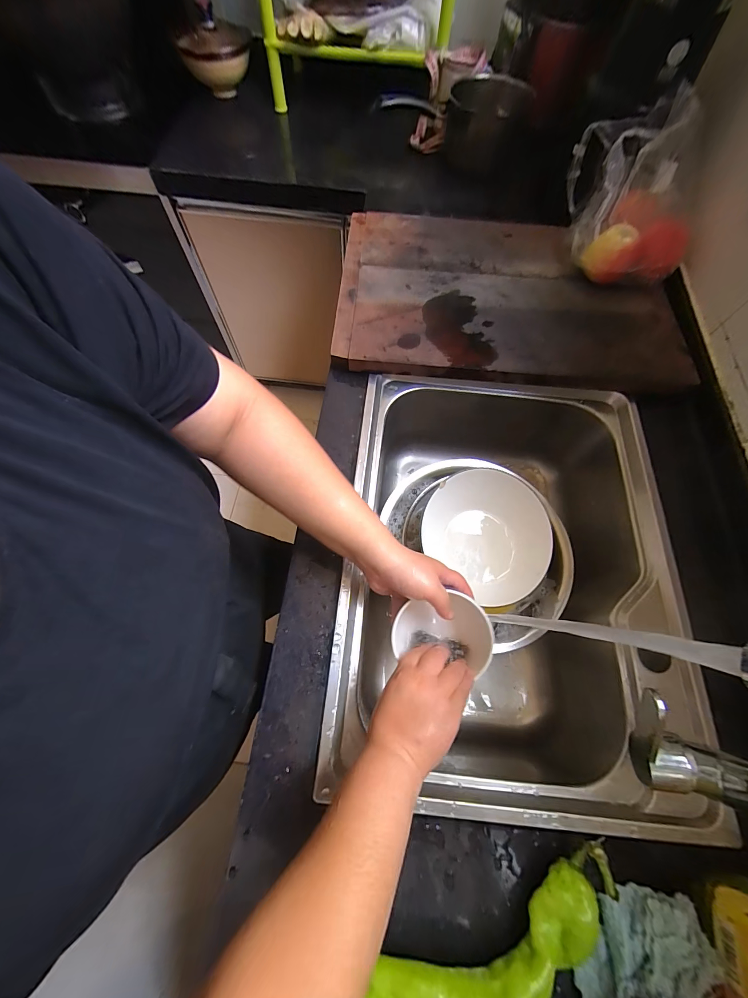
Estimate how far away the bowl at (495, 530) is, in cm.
52.2
